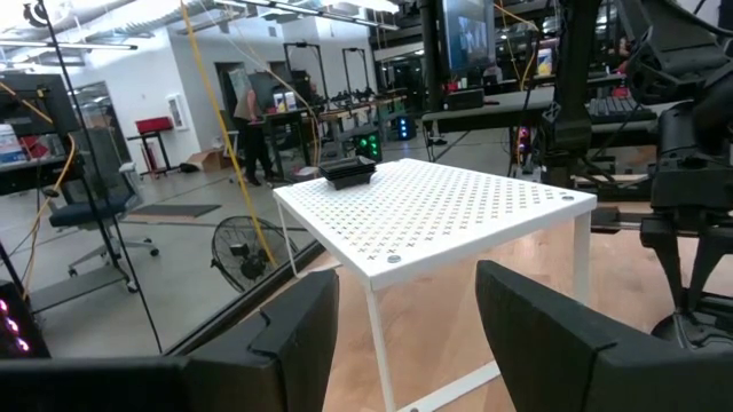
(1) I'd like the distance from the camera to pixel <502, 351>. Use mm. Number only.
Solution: 89
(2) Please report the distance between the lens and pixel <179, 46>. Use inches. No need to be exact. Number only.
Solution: 164
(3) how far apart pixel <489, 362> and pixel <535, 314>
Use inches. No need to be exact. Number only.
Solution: 12
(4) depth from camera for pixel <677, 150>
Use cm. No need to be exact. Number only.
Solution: 35
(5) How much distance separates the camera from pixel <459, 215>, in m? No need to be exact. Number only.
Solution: 0.31
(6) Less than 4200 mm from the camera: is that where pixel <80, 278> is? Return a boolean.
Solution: True
